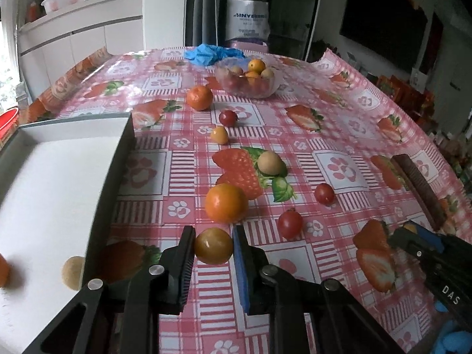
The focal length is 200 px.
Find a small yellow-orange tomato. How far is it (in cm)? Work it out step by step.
Pixel: (213, 245)
Endpoints: (213, 227), (213, 265)
Size in the image = 265 − 227 = 38 px
True size ≈ 2.2 cm
Distance from the camera = focal length × true size ÷ size in the image = 200 × 2.2 ÷ 38 = 11.6 cm
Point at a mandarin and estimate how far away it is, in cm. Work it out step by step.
Pixel: (199, 98)
Endpoints: (185, 98), (213, 98)
Size in the image = 213 − 185 = 28 px
True size ≈ 4.2 cm
Distance from the camera = focal length × true size ÷ size in the image = 200 × 4.2 ÷ 28 = 30.0 cm
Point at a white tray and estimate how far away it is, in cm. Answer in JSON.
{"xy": [47, 185], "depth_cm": 18.2}
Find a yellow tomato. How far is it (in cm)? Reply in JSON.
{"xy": [219, 134], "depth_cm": 24.0}
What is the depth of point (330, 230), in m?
0.177
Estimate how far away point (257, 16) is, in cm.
101.9
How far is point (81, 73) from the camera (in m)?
0.396
